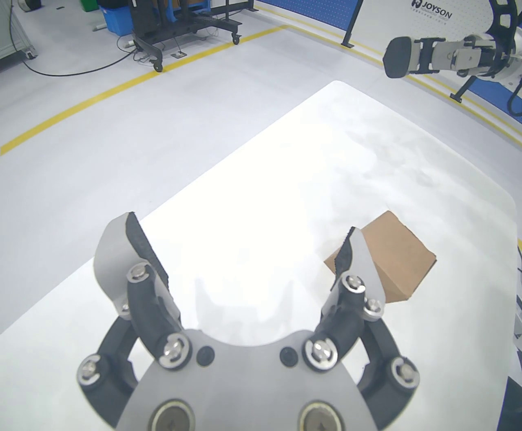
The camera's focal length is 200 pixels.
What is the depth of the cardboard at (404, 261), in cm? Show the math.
Real size ≈ 9.8 cm
Edges: (387, 211), (415, 290)
Size in pixels = √((415 − 387)² + (290 − 211)²) = 84 px
Depth = focal length × real size ÷ size in pixels = 200 × 9.8 ÷ 84 = 23.3 cm
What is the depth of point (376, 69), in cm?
208.8
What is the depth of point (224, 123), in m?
1.336
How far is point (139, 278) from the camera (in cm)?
7.4
